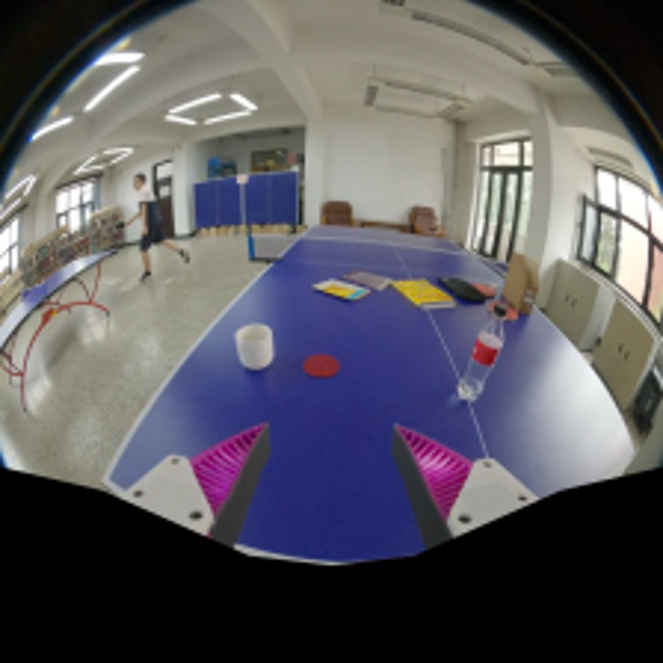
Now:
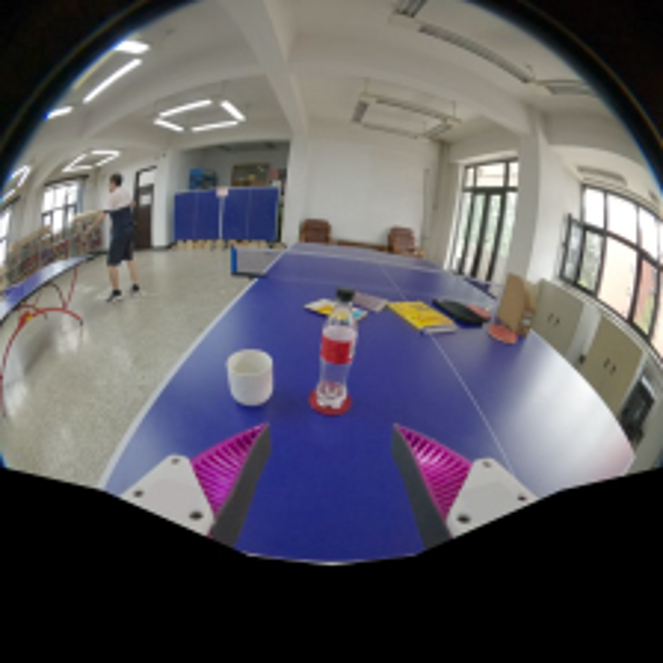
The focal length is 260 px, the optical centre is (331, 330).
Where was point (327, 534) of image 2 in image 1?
[326, 468]
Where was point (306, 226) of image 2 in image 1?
[327, 208]
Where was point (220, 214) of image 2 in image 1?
[241, 200]
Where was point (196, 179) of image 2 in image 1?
[215, 167]
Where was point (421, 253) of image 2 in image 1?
[443, 232]
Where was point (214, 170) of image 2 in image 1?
[232, 157]
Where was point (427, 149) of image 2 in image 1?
[443, 129]
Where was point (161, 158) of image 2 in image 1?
[176, 151]
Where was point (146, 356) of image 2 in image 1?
[176, 340]
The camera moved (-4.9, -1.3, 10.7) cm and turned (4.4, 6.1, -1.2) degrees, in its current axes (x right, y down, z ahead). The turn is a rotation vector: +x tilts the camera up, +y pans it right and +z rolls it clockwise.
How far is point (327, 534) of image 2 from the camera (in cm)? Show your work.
Same point in image 1: (326, 468)
Lens distortion: too large to triangulate
Depth ~ 27.3 cm
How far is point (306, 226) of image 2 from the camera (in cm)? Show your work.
Same point in image 1: (327, 208)
Lens distortion: too large to triangulate
Depth ~ 578.1 cm
